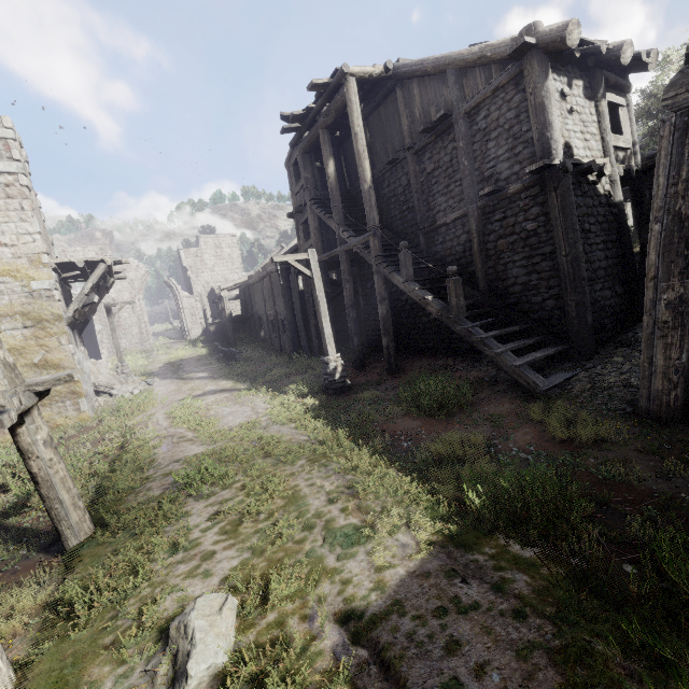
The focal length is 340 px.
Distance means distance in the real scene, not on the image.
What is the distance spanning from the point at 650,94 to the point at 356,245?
2020cm

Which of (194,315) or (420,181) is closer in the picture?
(420,181)

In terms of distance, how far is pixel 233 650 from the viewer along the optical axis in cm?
304

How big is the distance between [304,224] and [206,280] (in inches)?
977

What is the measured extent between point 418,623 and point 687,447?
4.55m

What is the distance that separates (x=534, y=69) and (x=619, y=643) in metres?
11.0

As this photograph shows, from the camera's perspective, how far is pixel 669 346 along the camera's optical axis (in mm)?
5285

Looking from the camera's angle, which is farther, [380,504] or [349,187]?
[349,187]

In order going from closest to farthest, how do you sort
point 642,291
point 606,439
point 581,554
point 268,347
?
1. point 581,554
2. point 606,439
3. point 642,291
4. point 268,347

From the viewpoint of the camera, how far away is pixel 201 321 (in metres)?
38.1

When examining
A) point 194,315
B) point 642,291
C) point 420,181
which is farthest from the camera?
point 194,315

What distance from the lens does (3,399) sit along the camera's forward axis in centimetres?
345

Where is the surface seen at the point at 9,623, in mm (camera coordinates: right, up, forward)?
(-3932, -3275, 4039)

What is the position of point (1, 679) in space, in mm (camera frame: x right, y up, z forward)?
(-3264, -3192, 3279)

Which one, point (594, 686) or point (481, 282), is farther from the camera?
point (481, 282)

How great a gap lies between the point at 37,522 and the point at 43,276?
9.74 metres

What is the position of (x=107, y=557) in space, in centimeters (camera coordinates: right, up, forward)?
(-330, -296, 479)

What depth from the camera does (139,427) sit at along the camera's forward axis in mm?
11234

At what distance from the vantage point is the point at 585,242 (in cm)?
891

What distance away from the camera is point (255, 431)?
8.69 meters

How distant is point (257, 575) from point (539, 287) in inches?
375

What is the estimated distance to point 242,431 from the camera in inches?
355

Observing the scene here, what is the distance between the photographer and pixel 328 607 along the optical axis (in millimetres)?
3311
